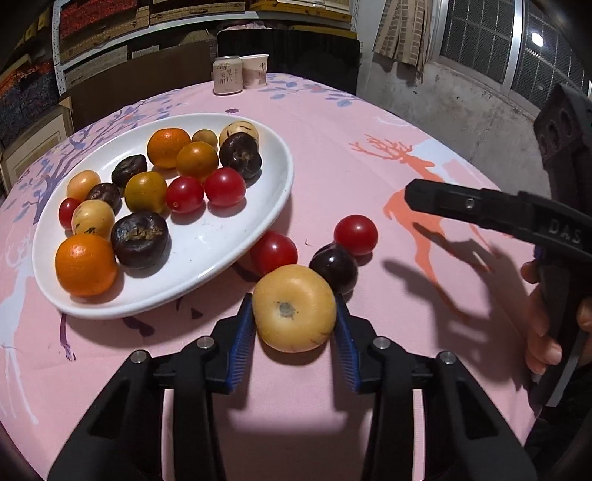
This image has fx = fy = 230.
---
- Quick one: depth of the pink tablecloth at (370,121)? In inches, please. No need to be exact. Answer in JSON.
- {"value_in": 13}
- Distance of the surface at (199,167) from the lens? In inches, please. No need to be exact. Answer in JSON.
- {"value_in": 6}
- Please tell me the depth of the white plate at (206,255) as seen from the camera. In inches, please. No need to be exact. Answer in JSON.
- {"value_in": 6}
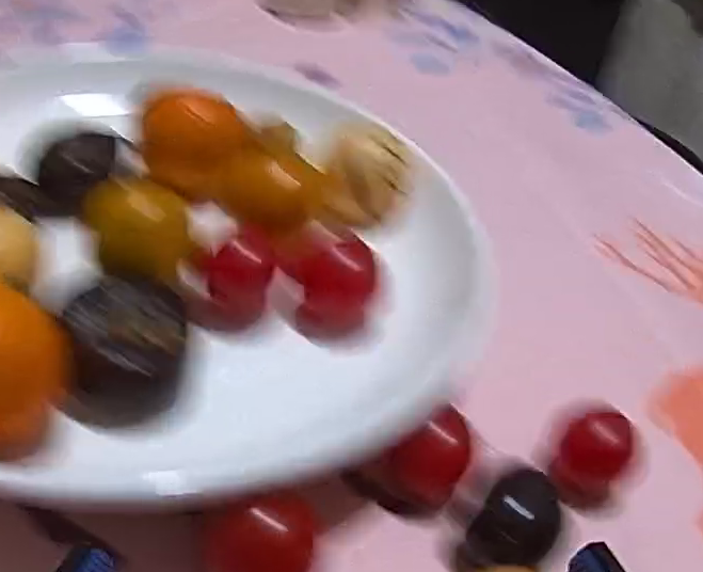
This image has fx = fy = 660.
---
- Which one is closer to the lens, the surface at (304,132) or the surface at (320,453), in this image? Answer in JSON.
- {"value": "surface at (320,453)"}
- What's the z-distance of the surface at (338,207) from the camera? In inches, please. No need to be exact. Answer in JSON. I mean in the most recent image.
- {"value_in": 10}
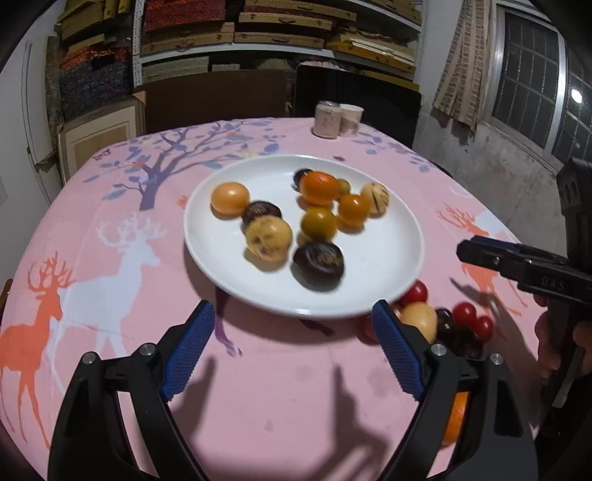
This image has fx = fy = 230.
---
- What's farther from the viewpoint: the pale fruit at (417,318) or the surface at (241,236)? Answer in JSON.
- {"value": "surface at (241,236)"}
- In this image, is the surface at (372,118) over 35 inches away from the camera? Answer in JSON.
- {"value": true}
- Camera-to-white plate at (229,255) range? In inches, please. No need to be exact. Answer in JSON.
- {"value_in": 8}
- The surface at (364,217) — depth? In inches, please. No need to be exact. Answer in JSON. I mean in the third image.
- {"value_in": 10}
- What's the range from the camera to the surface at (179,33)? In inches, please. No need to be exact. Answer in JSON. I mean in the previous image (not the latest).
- {"value_in": 18}
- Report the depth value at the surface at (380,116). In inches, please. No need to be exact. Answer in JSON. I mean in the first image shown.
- {"value_in": 14}
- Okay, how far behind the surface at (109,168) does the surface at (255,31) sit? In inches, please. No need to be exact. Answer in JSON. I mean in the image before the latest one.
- {"value_in": 10}
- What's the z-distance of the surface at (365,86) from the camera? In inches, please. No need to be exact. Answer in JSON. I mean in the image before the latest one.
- {"value_in": 17}
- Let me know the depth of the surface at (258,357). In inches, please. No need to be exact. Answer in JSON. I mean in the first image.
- {"value_in": 4}
